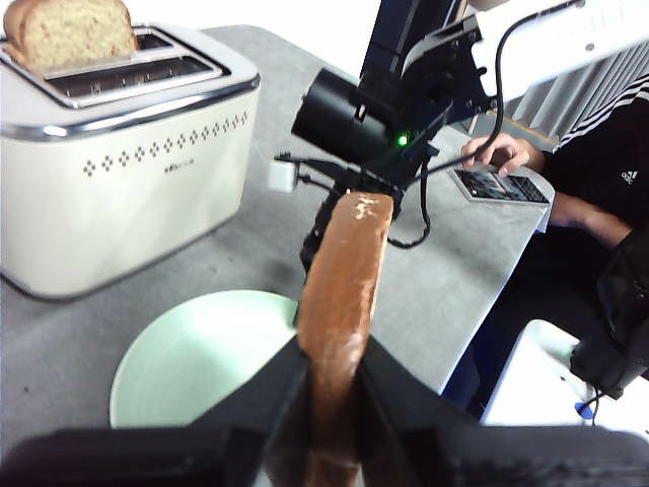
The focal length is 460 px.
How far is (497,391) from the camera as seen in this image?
1.550 feet

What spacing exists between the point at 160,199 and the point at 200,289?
0.103m

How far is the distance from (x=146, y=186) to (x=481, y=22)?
289 millimetres

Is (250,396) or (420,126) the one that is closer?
(250,396)

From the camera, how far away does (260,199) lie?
596mm

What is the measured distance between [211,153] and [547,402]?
41.0cm

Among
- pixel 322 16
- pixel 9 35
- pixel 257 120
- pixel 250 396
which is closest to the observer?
pixel 250 396

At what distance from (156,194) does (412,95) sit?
22.9cm

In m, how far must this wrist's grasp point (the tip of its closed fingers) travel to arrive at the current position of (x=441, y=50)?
0.282

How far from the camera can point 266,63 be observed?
938 mm

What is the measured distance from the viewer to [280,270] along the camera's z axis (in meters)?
0.511

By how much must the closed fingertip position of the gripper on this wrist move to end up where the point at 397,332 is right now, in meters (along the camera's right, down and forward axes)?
(0.069, 0.067, 0.357)

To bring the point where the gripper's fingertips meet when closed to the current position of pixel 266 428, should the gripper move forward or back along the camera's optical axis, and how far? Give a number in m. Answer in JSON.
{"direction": "back", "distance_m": 0.056}

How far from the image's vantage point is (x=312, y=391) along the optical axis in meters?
0.102

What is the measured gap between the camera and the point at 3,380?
1.147 feet

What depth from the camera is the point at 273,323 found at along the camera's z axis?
438 mm

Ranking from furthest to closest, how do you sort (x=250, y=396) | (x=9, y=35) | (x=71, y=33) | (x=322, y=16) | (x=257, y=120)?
1. (x=322, y=16)
2. (x=257, y=120)
3. (x=71, y=33)
4. (x=9, y=35)
5. (x=250, y=396)

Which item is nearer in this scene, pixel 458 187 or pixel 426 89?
pixel 426 89

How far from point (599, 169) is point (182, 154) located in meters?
0.778

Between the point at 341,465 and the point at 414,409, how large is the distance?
31mm

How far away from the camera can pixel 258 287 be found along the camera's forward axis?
484mm

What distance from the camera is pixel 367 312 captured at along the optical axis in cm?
10.5

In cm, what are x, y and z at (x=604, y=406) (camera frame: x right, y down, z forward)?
(27.9, 16.6, 47.2)

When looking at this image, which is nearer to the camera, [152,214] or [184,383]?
[184,383]

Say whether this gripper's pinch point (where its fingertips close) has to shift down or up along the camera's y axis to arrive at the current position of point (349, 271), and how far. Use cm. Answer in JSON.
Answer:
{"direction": "up", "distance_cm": 2.0}

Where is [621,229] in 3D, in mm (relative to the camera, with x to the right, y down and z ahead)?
(517, -26, 829)

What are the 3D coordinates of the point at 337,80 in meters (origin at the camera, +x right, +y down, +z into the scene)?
(0.004, -0.132, 0.371)
